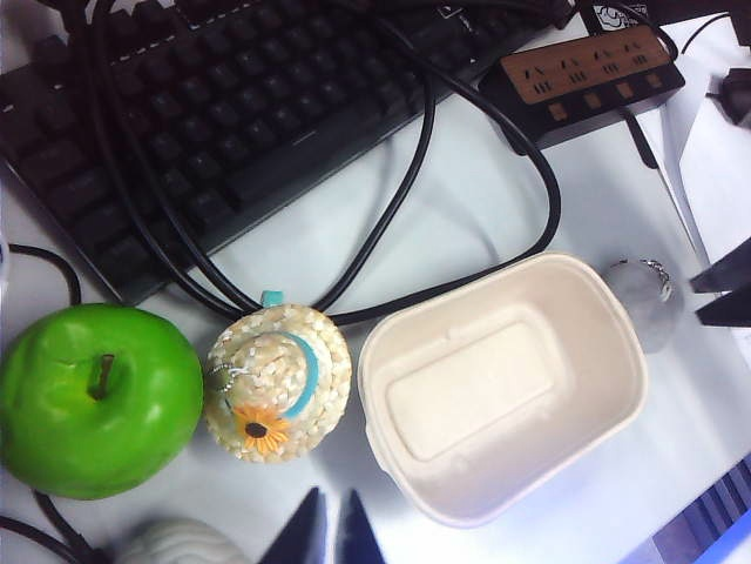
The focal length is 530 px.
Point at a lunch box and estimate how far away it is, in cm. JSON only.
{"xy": [469, 394], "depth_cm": 33.6}
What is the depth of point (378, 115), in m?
0.339
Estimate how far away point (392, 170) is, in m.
0.374
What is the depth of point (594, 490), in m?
0.348
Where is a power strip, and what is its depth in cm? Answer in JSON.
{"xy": [581, 71], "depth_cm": 43.8}
